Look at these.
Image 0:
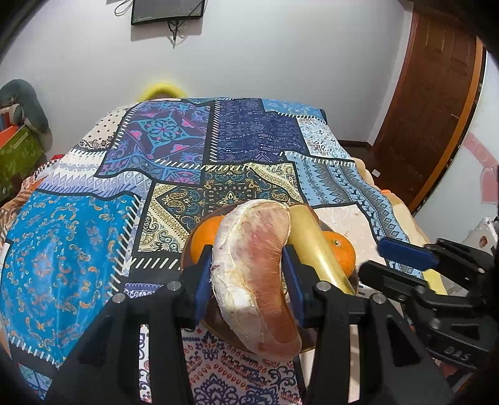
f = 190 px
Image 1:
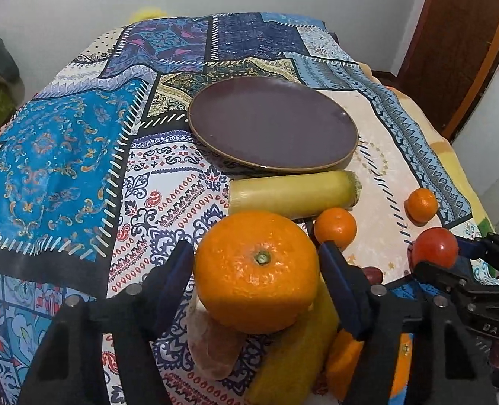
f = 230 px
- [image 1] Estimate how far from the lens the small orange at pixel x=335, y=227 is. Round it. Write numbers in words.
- sixteen centimetres
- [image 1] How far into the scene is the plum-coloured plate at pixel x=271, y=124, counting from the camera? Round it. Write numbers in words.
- twenty-five centimetres
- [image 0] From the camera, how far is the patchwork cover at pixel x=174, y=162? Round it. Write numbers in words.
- thirty-one centimetres
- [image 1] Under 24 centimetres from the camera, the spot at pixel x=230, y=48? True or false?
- false
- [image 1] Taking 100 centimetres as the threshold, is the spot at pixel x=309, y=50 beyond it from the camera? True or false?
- false
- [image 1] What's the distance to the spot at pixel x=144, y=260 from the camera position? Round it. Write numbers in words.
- sixteen centimetres
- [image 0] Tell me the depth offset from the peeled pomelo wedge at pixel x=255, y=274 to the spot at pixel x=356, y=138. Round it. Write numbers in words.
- one hundred seventy-one centimetres
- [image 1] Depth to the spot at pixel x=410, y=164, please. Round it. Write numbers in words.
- twenty-five centimetres
